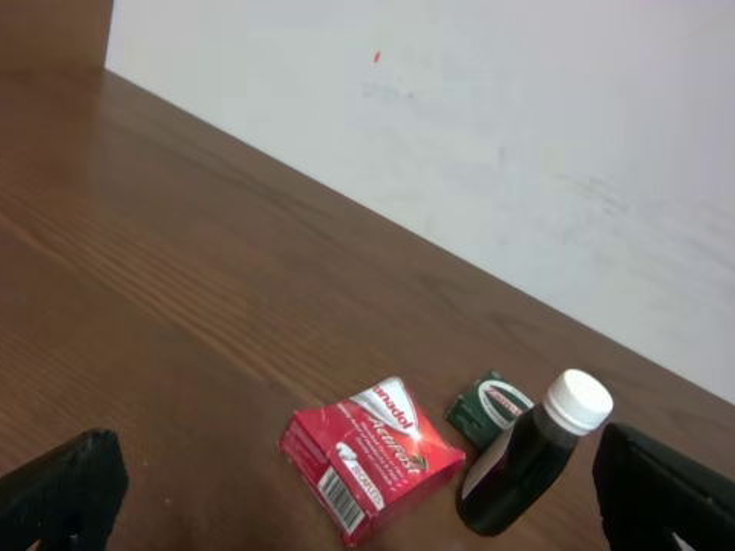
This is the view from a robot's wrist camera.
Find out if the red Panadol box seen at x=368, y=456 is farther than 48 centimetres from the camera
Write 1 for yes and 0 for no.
0
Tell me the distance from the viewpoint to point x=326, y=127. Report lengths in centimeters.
62.4 centimetres.
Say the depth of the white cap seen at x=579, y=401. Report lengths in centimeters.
26.1 centimetres.
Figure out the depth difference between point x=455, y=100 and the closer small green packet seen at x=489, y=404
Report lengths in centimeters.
19.6 centimetres.
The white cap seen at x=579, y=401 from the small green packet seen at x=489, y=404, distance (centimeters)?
11.0 centimetres.
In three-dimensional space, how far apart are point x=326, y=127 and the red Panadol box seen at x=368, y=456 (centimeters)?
45.9 centimetres.
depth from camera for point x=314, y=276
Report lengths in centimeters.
46.5 centimetres.
